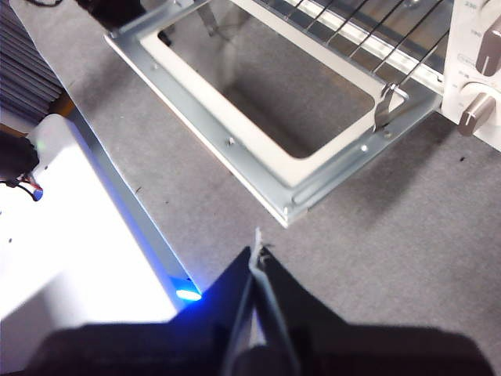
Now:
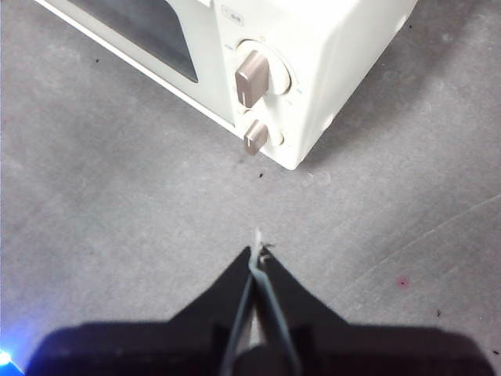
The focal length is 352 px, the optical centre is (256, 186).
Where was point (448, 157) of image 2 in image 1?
out of view
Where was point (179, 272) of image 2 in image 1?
[358, 253]
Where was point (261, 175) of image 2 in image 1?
[463, 162]
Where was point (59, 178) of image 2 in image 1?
hidden
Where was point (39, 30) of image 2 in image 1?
[245, 13]
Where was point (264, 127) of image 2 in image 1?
[492, 102]
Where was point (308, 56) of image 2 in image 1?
out of view
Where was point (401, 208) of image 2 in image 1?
out of view
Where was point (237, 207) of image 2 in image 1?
[430, 194]
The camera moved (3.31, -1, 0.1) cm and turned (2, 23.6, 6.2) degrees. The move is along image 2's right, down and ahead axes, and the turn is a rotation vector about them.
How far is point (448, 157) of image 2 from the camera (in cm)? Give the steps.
In image 1: out of view, so can't triangulate
Depth ≈ 34.2 cm
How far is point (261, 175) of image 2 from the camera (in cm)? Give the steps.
In image 1: (463, 162)
Lens distortion: small
With the camera's turn undone = (463, 162) rotated by (-2, -23.6, -6.2) degrees = (296, 165)
Parallax in x = 296 - 261 = 35 px
Pixels from centre = 296 - 256 = 40 px
Depth = (focal length * move right - pixels from centre * move ahead) / parallax = (352 * 3.31 - 40 * 0.1) / 35 = (1165.12 - 4) / 35 = 1161.12 / 35 = 33.2 cm
